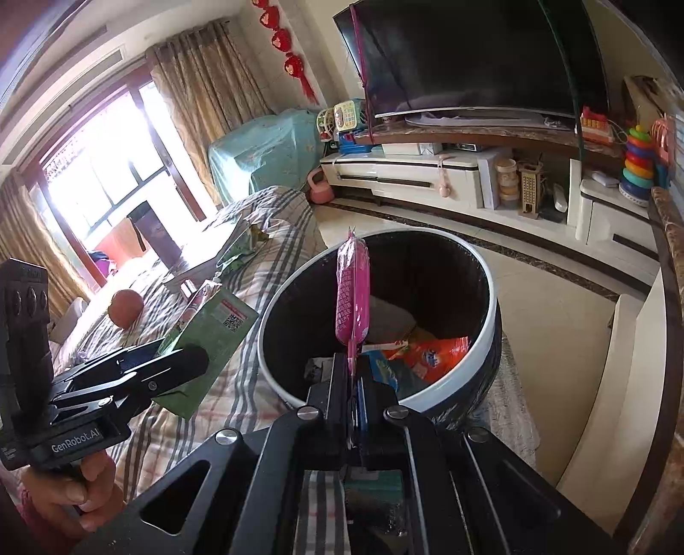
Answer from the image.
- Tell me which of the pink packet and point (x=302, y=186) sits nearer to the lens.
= pink packet
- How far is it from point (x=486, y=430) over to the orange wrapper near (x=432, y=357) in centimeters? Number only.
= 13
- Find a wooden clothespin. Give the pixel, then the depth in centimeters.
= not found
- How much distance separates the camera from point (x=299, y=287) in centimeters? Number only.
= 28
